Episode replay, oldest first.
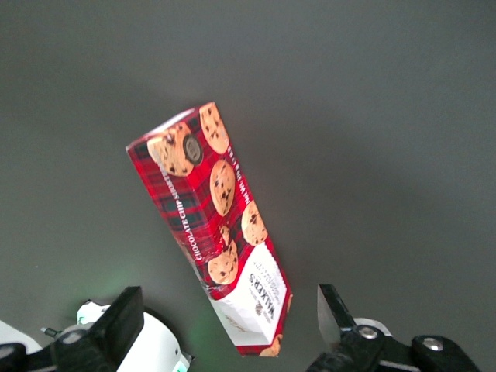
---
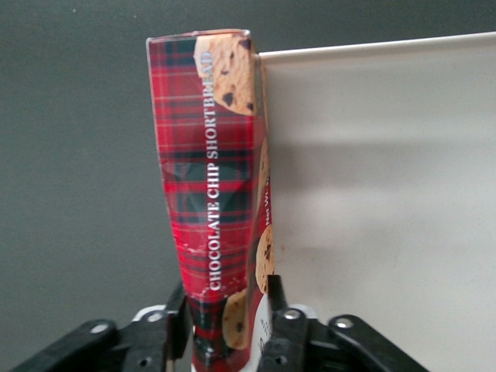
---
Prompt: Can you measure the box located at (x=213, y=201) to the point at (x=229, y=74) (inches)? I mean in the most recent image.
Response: 1.9

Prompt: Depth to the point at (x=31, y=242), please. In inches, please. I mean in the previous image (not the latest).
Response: 16.2

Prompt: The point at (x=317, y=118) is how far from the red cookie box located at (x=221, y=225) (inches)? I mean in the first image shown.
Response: 4.8

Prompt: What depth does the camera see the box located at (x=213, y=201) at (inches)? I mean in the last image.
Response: 4.6

